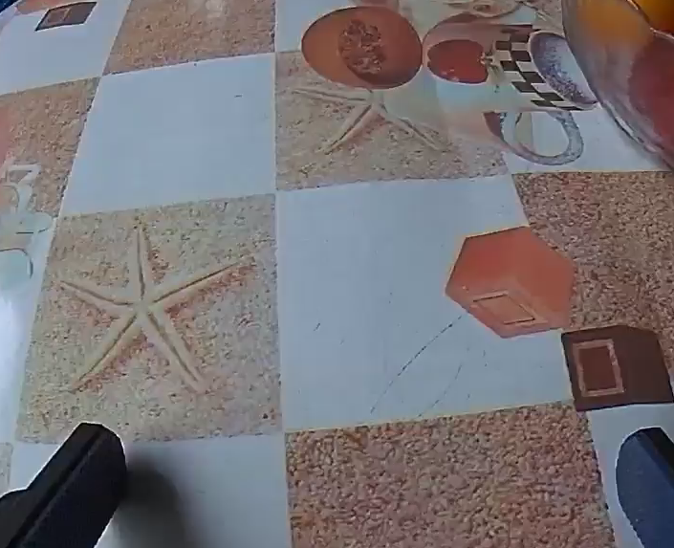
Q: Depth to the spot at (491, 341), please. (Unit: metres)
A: 0.127 metres
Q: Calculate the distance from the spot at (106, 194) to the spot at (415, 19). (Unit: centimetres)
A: 12.6 centimetres
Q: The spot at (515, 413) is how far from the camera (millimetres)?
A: 117 millimetres
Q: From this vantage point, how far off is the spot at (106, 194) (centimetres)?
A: 15.8 centimetres
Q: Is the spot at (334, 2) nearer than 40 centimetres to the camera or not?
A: Yes
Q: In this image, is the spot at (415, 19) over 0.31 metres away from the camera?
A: No
